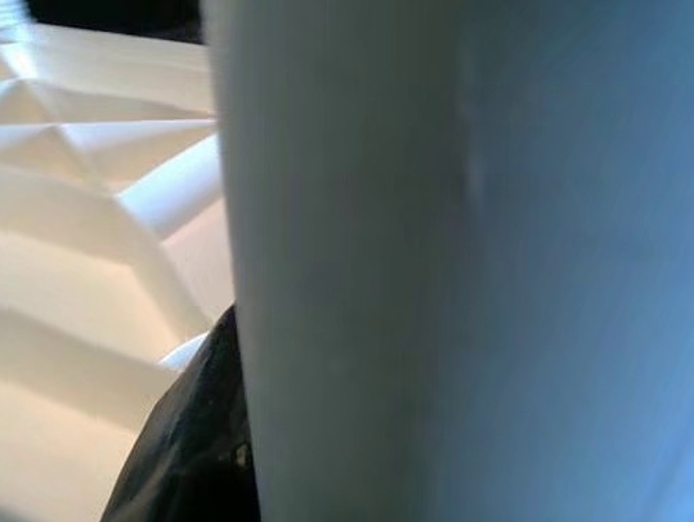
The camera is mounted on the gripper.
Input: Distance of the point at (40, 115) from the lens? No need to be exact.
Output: 32 centimeters
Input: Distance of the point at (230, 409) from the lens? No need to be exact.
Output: 7 centimeters
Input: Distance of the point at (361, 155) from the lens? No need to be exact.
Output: 5 centimeters
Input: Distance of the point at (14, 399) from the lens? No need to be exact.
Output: 15 centimeters
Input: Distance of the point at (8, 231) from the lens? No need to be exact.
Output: 24 centimeters
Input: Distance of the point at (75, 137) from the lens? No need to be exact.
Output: 27 centimeters
